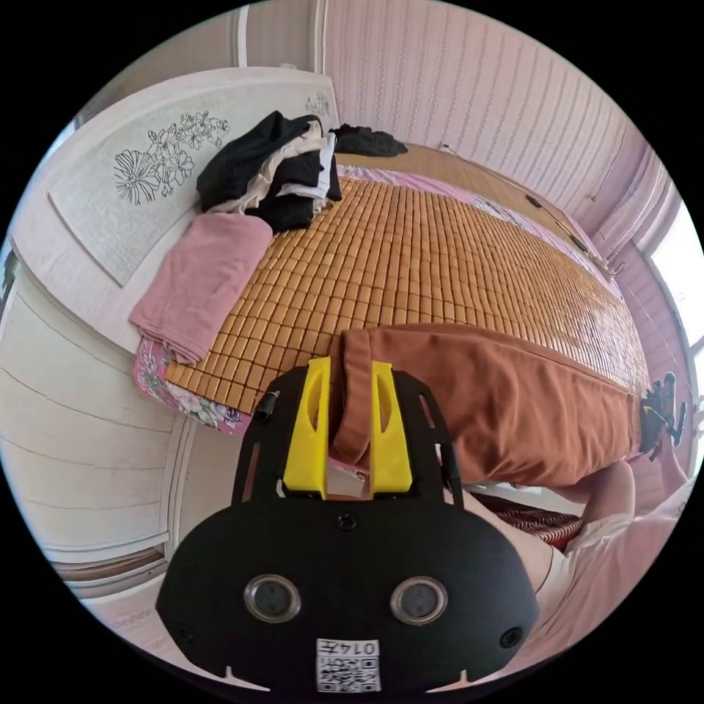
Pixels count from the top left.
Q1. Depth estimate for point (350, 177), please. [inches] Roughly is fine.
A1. 27in

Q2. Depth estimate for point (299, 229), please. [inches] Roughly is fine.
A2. 20in

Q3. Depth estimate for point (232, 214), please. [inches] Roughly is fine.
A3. 15in

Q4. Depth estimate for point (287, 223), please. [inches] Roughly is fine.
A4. 19in

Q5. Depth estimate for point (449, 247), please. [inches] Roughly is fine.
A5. 21in

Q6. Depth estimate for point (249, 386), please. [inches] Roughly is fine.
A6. 14in

